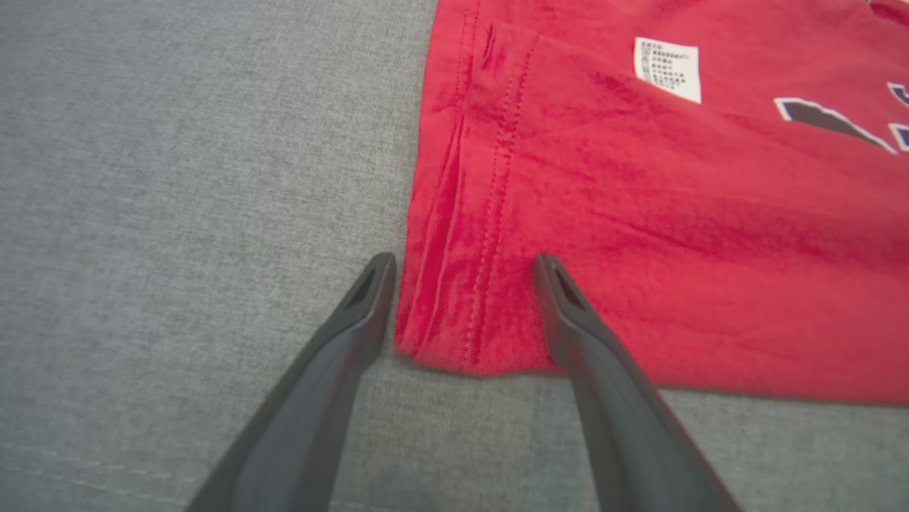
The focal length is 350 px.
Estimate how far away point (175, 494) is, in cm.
8.1
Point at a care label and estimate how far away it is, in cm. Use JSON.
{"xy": [667, 60], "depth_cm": 13.7}
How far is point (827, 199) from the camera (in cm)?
11.3
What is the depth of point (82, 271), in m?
0.094
